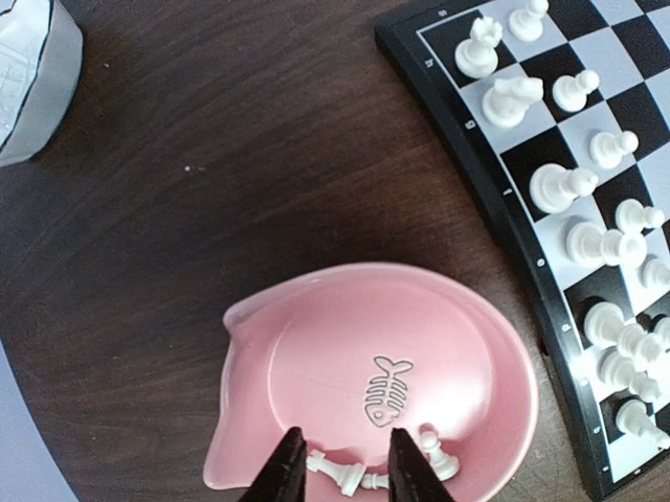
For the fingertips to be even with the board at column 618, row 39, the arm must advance 8 centimetres.
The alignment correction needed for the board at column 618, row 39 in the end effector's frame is 13 centimetres to the right and 14 centimetres up.
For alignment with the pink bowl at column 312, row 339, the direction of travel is left.
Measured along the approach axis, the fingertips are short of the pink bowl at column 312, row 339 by 6 centimetres.
